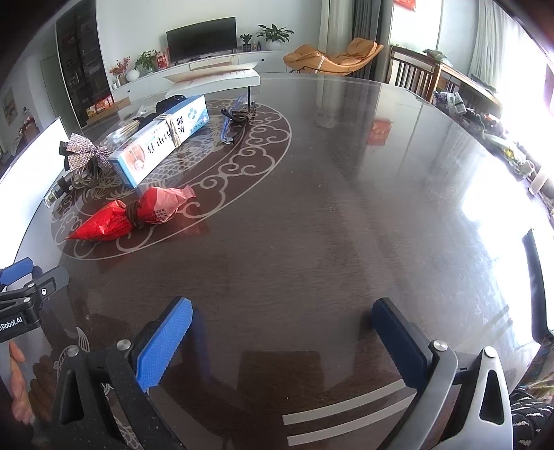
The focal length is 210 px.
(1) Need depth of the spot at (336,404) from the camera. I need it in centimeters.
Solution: 9.2 centimeters.
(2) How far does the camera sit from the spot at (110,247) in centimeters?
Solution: 15.2 centimeters.
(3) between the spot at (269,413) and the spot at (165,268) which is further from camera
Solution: The spot at (165,268).
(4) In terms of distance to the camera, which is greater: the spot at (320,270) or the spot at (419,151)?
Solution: The spot at (419,151).
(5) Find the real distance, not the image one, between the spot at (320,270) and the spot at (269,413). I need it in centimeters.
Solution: 9.8 centimeters.
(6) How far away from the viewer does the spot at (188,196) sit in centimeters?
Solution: 17.8 centimeters.
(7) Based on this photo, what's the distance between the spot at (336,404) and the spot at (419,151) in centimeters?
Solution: 31.6 centimeters.
